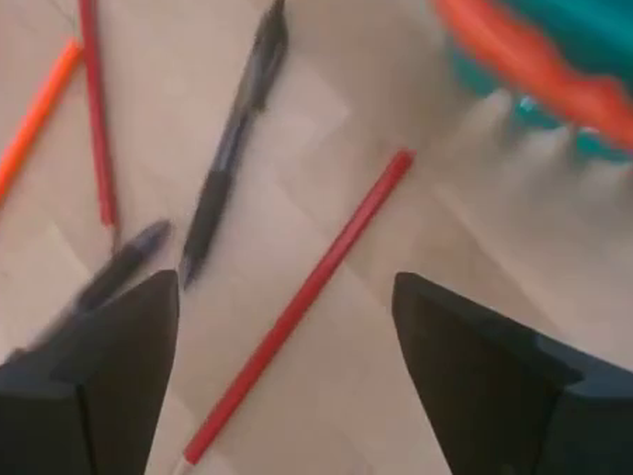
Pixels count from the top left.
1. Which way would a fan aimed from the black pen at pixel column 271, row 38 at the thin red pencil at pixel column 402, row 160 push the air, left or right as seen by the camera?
right
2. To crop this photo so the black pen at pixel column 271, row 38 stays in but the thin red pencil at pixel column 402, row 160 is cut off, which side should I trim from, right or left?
right
